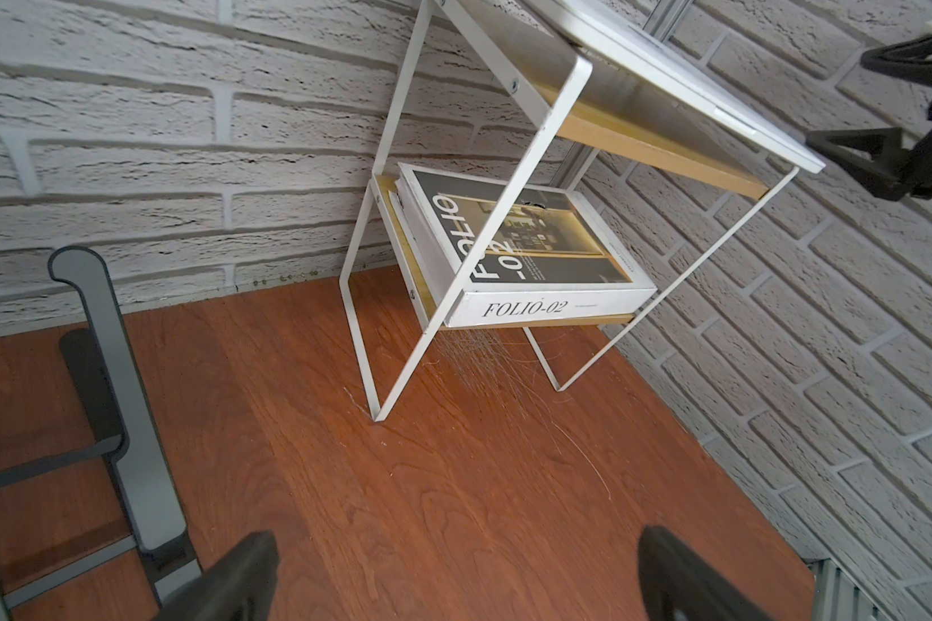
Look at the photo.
distance, fingertips to the book @ 525,309	272 millimetres
